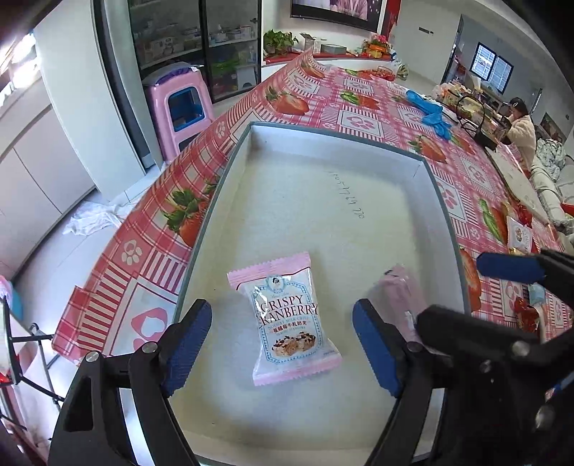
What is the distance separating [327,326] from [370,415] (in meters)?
0.079

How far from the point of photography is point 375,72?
2089mm

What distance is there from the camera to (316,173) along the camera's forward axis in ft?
0.727

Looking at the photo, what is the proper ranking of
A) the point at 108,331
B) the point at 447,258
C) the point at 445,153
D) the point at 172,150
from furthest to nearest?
the point at 172,150 > the point at 445,153 > the point at 447,258 > the point at 108,331

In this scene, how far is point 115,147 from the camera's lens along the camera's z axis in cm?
75.3

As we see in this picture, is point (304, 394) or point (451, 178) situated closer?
point (304, 394)

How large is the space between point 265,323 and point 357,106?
410 millimetres

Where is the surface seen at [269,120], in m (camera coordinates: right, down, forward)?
(-0.018, -0.173, 0.273)

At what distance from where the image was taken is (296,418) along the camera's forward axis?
0.113 meters

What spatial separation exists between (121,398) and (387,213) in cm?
28.8

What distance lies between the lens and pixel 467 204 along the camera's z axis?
0.232 metres

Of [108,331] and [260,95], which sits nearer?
[108,331]

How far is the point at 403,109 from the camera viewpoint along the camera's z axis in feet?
1.222

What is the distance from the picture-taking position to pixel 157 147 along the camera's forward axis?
920 millimetres

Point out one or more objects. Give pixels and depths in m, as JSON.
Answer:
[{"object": "snack packet", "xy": [287, 323], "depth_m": 0.126}]

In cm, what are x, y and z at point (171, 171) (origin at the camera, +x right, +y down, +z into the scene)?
(-8.8, -5.9, 15.3)

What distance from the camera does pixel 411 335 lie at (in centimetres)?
12.9

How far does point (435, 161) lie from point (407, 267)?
9.07 inches
